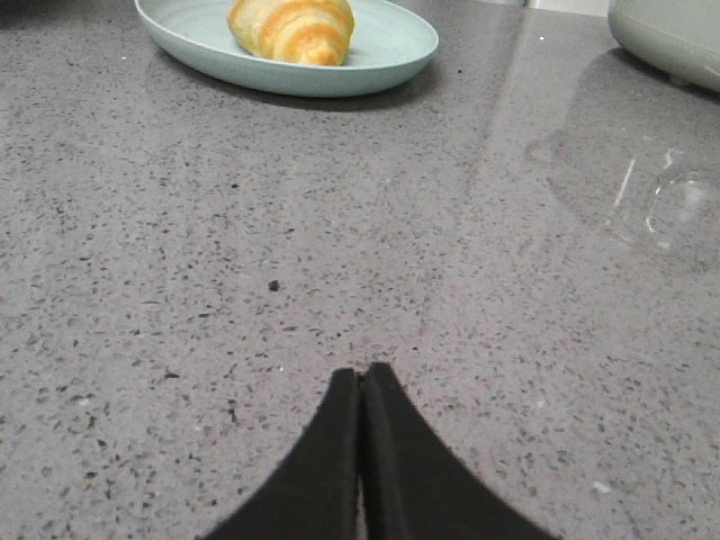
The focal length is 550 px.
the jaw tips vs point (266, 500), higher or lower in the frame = higher
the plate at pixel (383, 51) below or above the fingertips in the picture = above
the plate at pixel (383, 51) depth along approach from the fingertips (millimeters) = 348
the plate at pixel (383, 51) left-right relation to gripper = right
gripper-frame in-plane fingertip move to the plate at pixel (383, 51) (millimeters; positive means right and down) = (19, -71)
